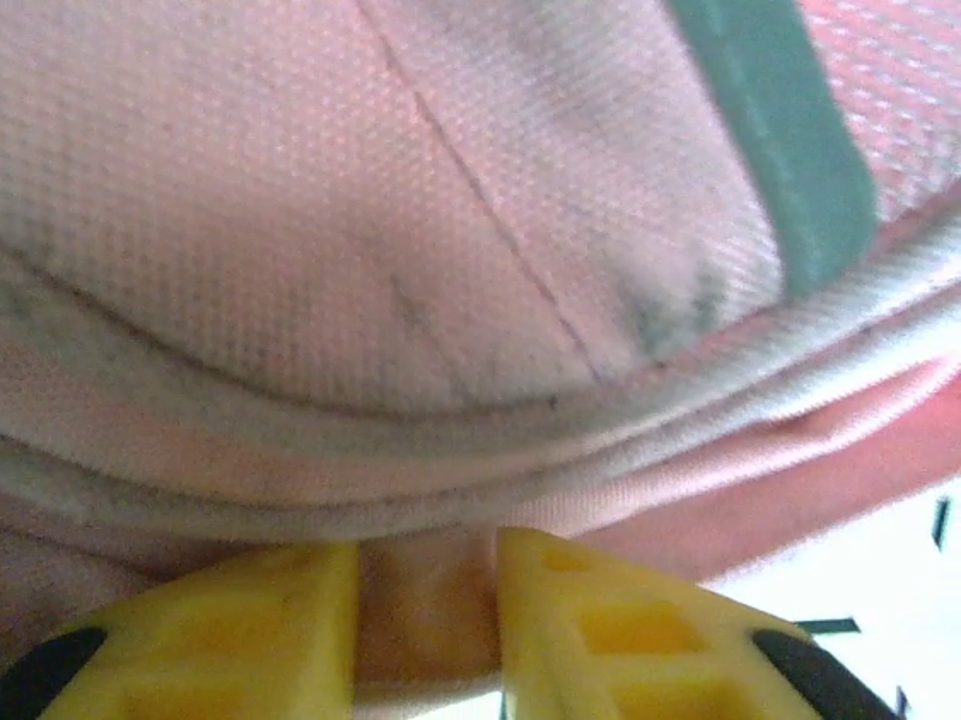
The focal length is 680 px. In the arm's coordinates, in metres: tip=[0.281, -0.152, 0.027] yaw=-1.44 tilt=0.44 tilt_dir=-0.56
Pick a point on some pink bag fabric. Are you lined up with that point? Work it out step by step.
Pink bag fabric: pixel (432, 582)
Going straight down, the gripper lands at: (421, 560)
Gap right in the image ≈ -0.001 m
Gap up in the image ≈ 0.000 m
Image right, in the arm's axes = (cos(yaw), sin(yaw)) = (cos(-1.44), sin(-1.44)) = (0.130, -0.991)
Image up, in the arm's axes = (-sin(yaw), cos(yaw)) = (0.991, 0.130)
Move = gap right · image right + gap up · image up = -0.001 · (0.130, -0.991) + 0.000 · (0.991, 0.130) = (0.000, 0.001) m
Goal = tip + move = (0.281, -0.152) + (0.000, 0.001) = (0.281, -0.151) m
Length of the move = √(0.000² + 0.001²) = 0.001 m
Lined up (within 0.02 m)? 0.001 < 0.02, so yes
